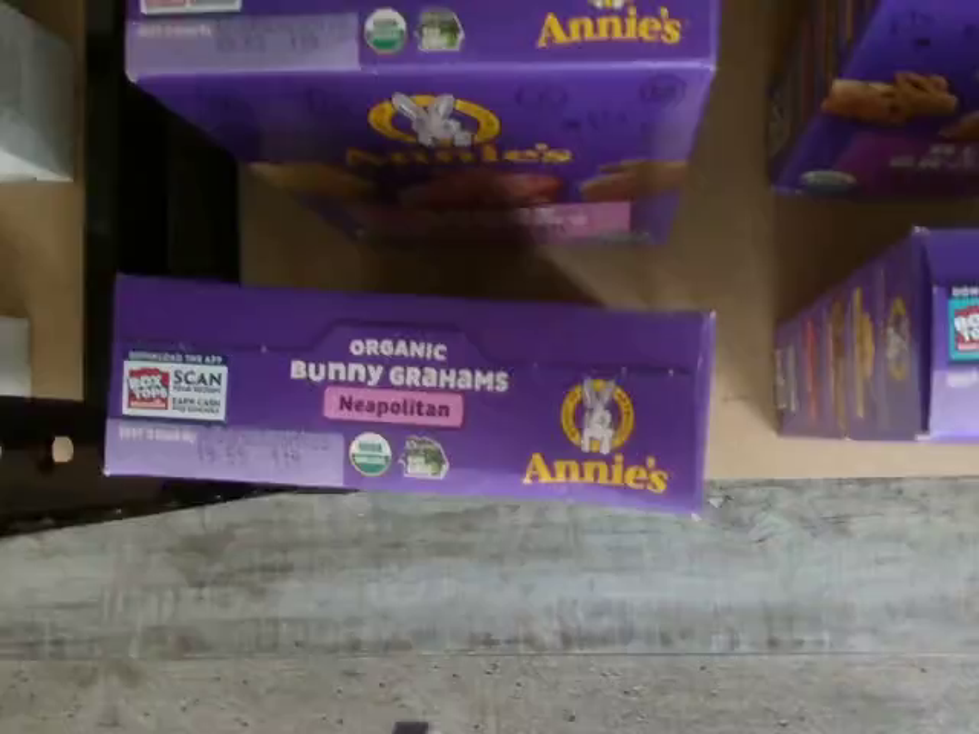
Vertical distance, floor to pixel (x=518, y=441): 27.5 cm.
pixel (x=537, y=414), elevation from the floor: 27.5 cm.
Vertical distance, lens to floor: 47.4 cm.
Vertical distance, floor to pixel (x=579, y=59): 27.4 cm.
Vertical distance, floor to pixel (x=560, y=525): 0.0 cm.
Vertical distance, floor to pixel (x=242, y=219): 7.6 cm.
